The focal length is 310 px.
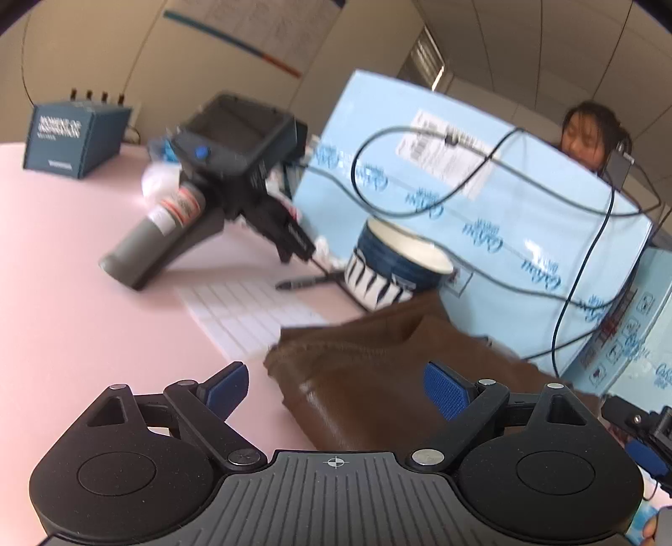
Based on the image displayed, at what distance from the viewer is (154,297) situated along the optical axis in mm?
199

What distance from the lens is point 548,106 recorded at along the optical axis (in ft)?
8.24

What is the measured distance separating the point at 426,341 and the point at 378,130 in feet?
0.98

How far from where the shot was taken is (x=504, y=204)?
1.064 ft

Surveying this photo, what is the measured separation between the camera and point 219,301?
0.23m

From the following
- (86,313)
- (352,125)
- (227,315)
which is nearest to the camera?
(86,313)

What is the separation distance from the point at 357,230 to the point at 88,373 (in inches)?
14.32

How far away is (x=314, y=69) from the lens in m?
1.84

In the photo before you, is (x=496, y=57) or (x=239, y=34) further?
(x=496, y=57)

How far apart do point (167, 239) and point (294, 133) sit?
5.03 inches

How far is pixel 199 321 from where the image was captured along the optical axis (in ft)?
0.67

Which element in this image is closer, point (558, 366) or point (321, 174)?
point (558, 366)

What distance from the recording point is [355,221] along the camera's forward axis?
1.399 feet

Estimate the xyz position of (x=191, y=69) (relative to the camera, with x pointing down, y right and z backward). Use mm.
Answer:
(-1150, -769, -1216)

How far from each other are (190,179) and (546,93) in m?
3.70

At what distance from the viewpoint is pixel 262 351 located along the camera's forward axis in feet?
0.68

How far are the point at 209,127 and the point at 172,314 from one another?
0.476 ft

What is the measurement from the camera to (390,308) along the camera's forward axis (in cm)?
26.7

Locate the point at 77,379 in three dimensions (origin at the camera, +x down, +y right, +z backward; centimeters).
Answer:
(4.6, -13.4, -11.5)

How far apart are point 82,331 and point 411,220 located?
1.211 ft

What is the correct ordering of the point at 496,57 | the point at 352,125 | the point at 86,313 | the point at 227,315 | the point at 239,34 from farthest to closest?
1. the point at 496,57
2. the point at 239,34
3. the point at 352,125
4. the point at 227,315
5. the point at 86,313

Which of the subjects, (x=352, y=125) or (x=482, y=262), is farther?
(x=352, y=125)

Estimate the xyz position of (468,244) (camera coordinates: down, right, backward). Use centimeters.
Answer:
(-5.5, 15.9, -35.6)
